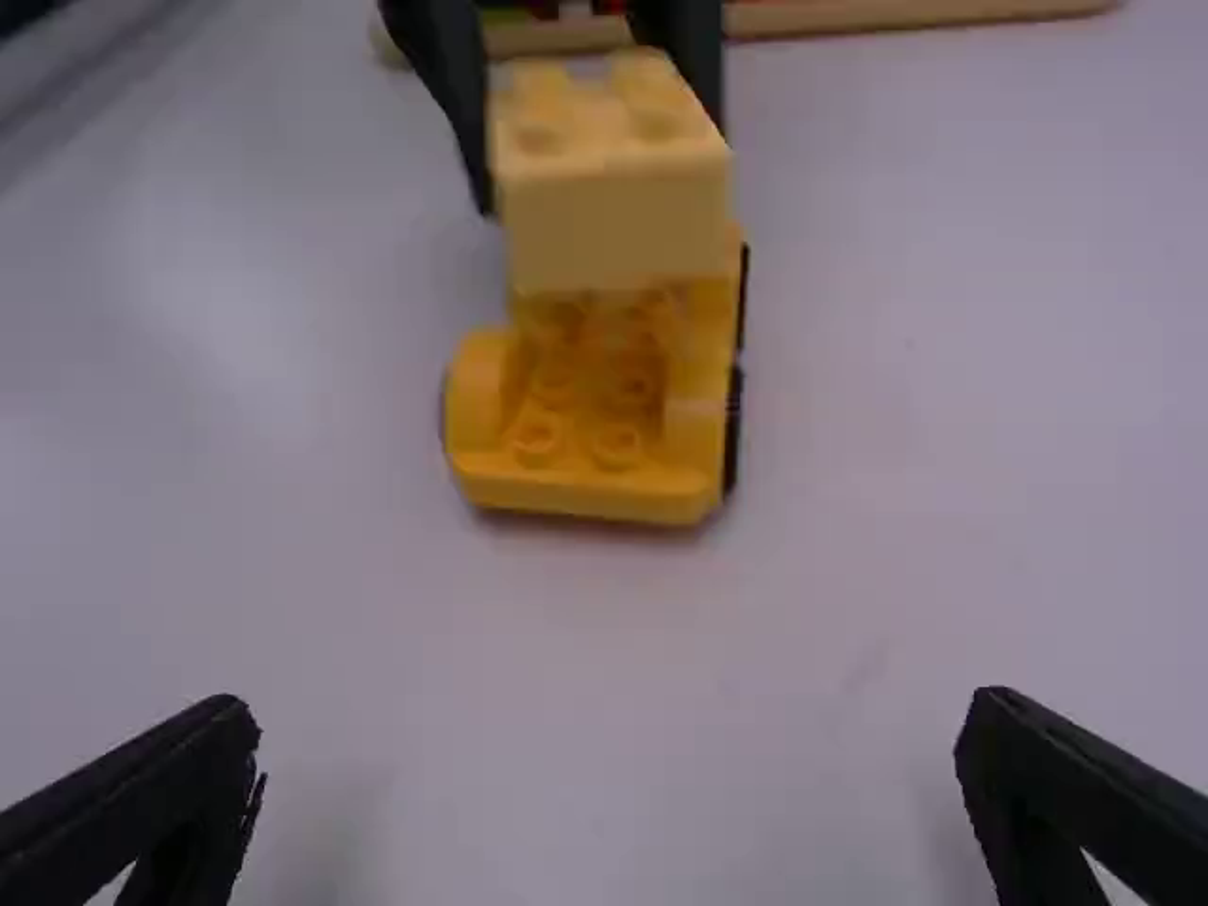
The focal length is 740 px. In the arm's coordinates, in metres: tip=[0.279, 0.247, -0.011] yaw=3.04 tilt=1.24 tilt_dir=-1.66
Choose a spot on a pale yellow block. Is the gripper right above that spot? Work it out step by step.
Pale yellow block: at (610, 168)
Spot straight below the gripper: (621, 818)
Gap right in the image ~ 0.004 m
Gap up in the image ~ 0.052 m
Image right, in the arm's axes = (cos(yaw), sin(yaw)) = (cos(3.04), sin(3.04)) = (-0.995, 0.101)
Image up, in the arm's axes = (-sin(yaw), cos(yaw)) = (-0.101, -0.995)
Move = gap right * image right + gap up * image up = 0.004 * (-0.995, 0.101) + 0.052 * (-0.101, -0.995) = (-0.009, -0.051) m
Goal = tip + move = (0.279, 0.247) + (-0.009, -0.051) = (0.270, 0.196) m
Distance to move = sqrt((-0.009)**2 + (-0.051)**2) = 0.052 m
Lined up (within 0.02 m)? 0.052 >= 0.02, so no
